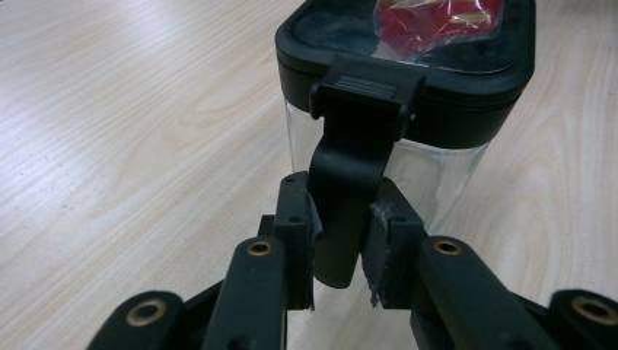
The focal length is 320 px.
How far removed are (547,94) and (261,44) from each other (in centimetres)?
21.2

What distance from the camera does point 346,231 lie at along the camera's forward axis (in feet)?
0.27

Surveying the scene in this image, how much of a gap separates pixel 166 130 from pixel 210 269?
10.2cm

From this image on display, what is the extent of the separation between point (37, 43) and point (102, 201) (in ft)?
0.70

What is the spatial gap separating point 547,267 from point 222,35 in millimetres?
277

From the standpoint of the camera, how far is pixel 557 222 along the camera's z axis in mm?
152

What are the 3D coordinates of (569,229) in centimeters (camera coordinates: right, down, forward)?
(12.3, 2.6, 14.9)

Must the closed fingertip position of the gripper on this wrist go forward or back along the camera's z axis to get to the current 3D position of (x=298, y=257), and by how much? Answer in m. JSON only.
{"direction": "back", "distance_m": 0.040}

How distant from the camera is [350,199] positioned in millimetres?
77

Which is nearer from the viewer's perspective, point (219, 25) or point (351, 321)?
point (351, 321)

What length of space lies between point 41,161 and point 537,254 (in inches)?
10.70

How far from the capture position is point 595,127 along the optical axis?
0.19 meters

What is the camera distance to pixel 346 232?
0.08m

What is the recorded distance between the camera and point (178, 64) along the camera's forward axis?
248 mm

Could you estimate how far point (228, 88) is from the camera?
226 mm

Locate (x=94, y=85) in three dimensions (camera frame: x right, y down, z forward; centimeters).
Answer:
(-16.1, -6.7, 23.5)

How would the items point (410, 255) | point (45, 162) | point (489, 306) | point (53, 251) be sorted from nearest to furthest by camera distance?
point (489, 306)
point (410, 255)
point (53, 251)
point (45, 162)

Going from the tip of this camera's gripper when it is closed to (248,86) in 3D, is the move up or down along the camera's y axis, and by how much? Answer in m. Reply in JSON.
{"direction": "up", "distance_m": 0.071}

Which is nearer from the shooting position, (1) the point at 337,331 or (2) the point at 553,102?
(1) the point at 337,331

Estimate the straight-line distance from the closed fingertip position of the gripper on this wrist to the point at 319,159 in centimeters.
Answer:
3.8

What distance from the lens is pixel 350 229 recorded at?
82 millimetres

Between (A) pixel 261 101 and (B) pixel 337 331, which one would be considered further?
(A) pixel 261 101

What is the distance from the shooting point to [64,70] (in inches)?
9.80

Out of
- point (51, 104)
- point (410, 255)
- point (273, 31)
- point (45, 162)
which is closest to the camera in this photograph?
point (410, 255)

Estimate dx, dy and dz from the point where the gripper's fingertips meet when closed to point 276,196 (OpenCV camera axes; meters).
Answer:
(-0.027, 0.004, 0.054)

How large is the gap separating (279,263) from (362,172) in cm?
2.8

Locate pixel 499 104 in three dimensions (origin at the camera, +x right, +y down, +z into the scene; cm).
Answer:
(4.4, -1.7, 7.3)
